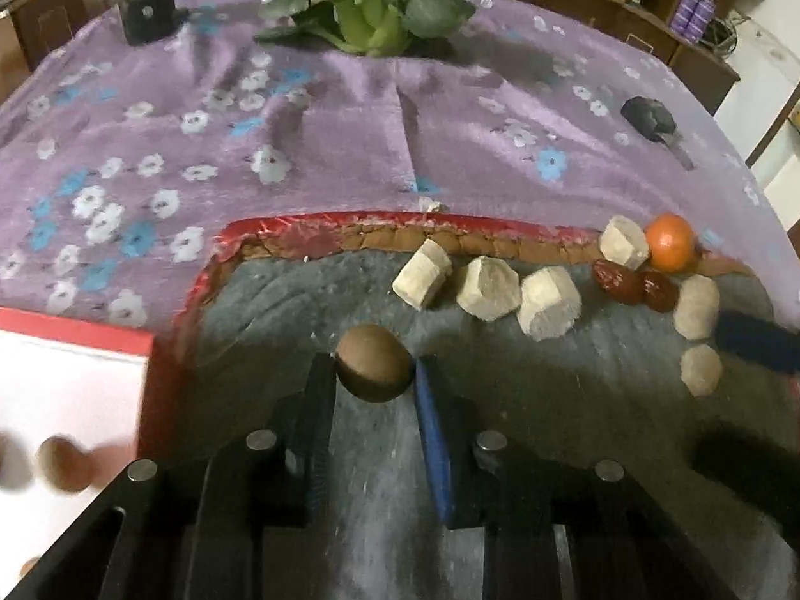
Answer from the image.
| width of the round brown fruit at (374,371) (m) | 0.022 |
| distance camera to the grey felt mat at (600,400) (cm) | 14.9 |
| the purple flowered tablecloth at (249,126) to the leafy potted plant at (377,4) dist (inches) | 5.4 |
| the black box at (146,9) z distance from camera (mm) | 269 |
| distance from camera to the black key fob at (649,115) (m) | 0.283 |
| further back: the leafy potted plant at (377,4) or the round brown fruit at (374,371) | leafy potted plant |
